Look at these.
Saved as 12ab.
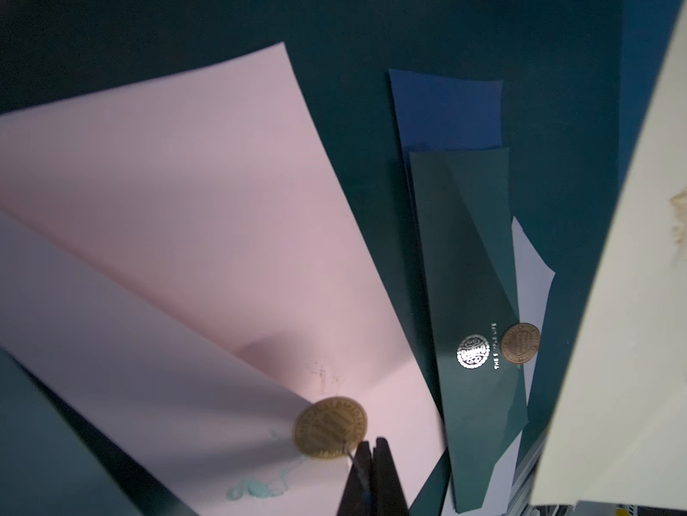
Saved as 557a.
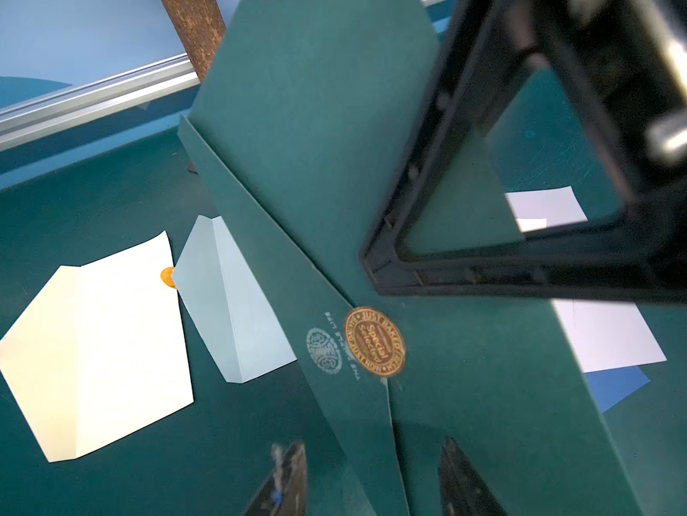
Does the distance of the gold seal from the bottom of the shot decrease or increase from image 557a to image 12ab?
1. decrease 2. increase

1.

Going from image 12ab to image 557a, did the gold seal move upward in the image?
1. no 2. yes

2.

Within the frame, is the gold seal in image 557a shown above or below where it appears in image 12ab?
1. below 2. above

2.

